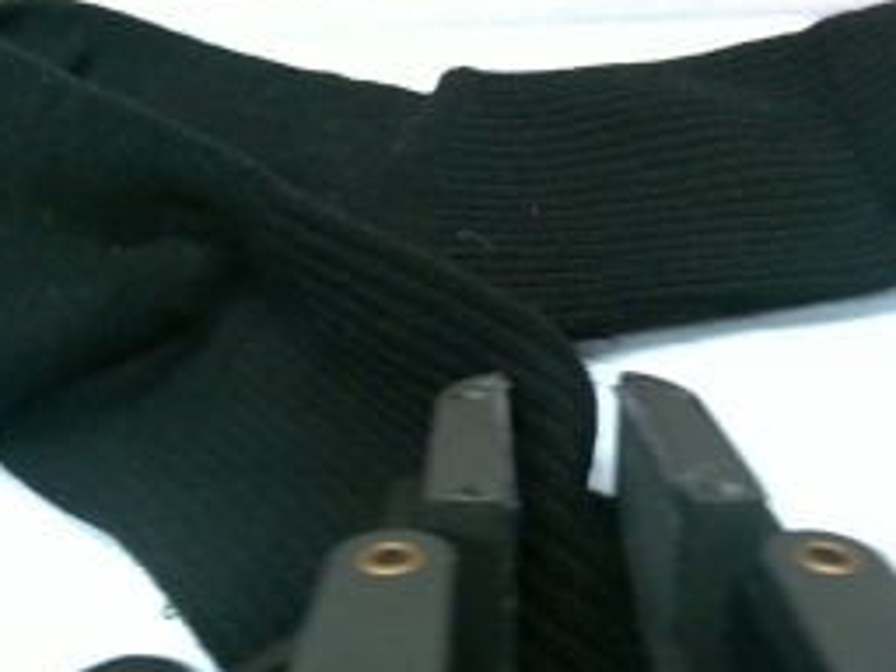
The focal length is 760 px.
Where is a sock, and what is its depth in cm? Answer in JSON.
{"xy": [64, 274], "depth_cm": 14.1}
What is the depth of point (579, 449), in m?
0.097
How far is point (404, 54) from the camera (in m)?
0.192
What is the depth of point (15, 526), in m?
0.132
